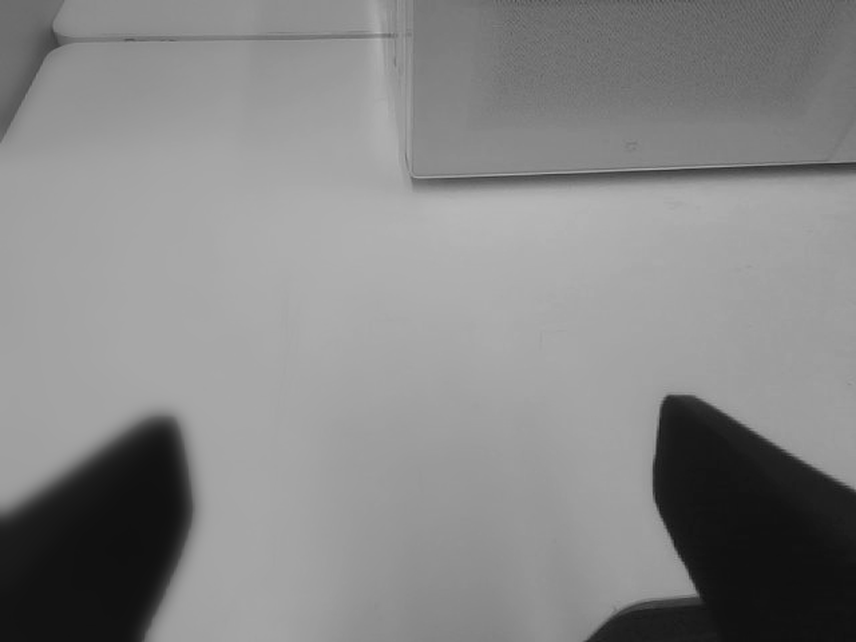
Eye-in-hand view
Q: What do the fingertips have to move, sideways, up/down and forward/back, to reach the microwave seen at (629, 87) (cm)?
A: right: 16, up: 4 and forward: 41
